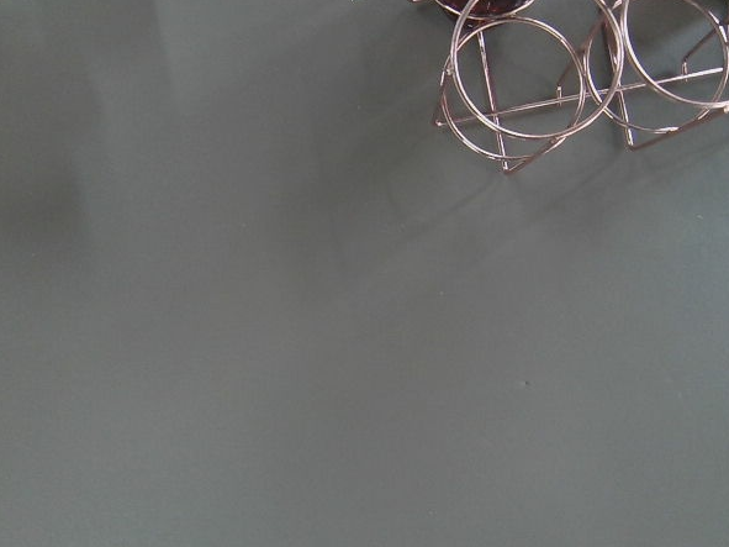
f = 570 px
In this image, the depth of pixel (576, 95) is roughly 40 cm.
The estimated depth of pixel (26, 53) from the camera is 42 cm.
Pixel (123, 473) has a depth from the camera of 42 cm.
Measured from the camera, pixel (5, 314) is 42 cm away.
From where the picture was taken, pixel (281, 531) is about 42 cm away.
